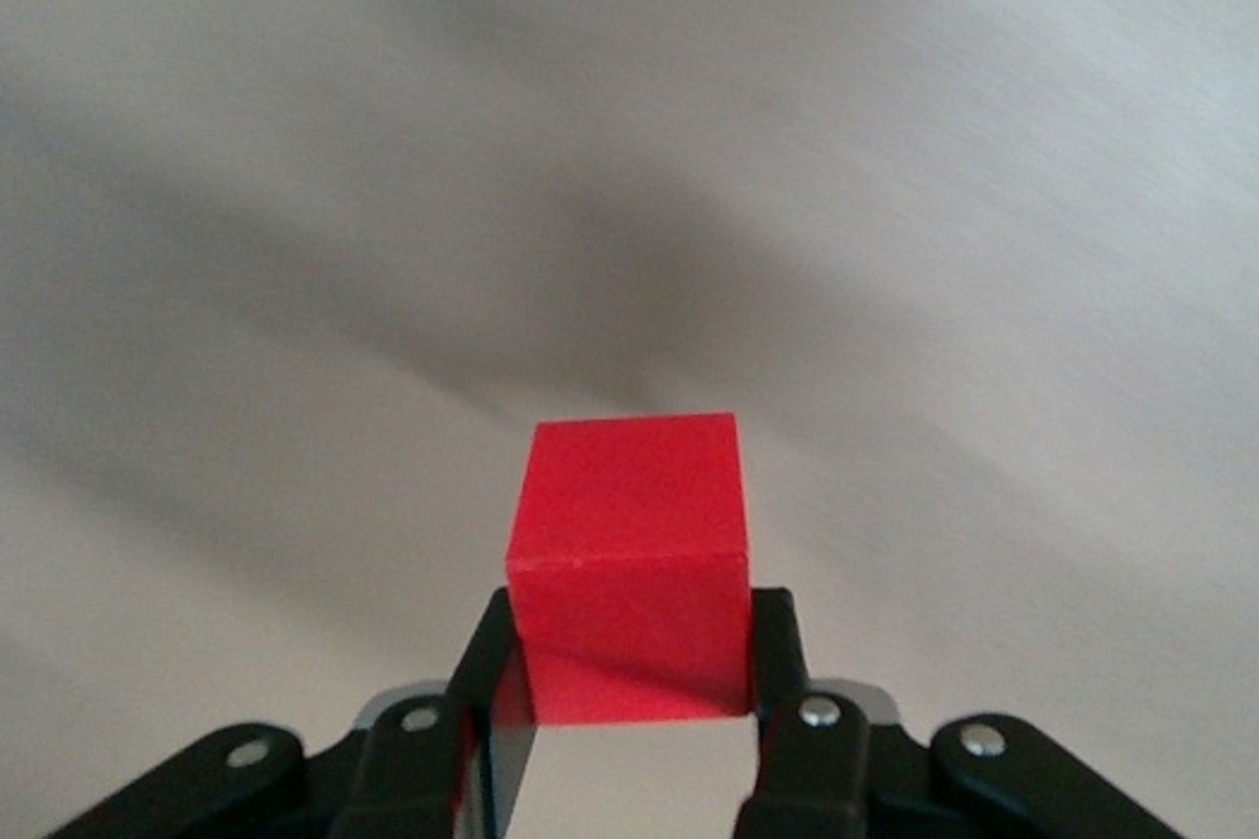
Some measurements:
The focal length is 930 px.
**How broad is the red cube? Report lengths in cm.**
About 3.3 cm, judging by the image.

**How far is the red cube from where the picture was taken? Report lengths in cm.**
Estimated at 12.8 cm.

